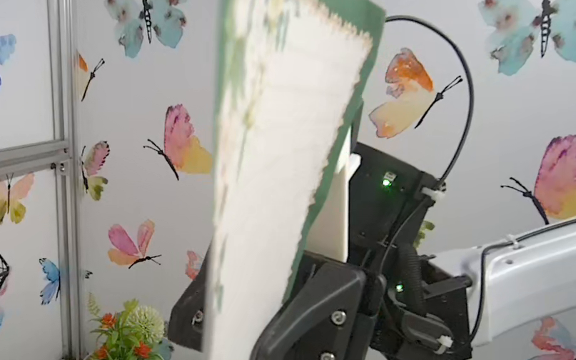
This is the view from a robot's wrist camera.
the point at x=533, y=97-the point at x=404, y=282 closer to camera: The point at x=404, y=282
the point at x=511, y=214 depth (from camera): 778 mm
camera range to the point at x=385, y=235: 310 mm
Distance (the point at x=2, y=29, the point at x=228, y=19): 758 mm
